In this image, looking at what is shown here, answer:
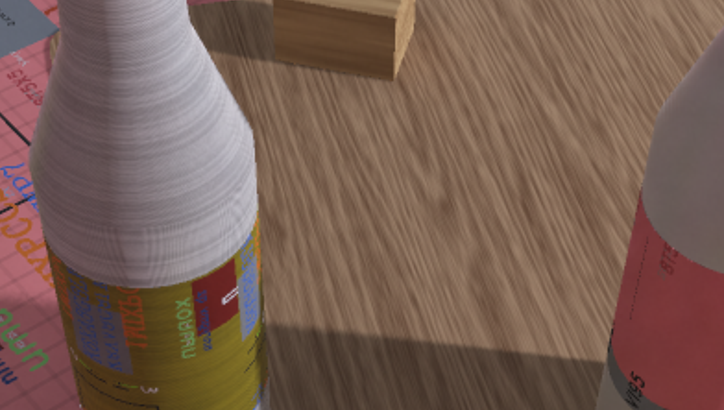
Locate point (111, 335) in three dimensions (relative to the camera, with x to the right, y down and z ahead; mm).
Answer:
(-70, 36, 416)

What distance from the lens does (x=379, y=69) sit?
0.633 metres

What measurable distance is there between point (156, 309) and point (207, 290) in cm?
1.5

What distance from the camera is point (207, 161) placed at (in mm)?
384

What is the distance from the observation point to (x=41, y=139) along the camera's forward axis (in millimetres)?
388

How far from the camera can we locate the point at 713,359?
1.409ft

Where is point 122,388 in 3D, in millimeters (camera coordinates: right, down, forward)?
(-69, 53, 433)

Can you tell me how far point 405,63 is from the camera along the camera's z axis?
0.645 meters

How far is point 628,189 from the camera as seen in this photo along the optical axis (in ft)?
1.943

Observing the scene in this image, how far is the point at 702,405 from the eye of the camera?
44.5 centimetres

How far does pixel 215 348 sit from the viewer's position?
42.6cm
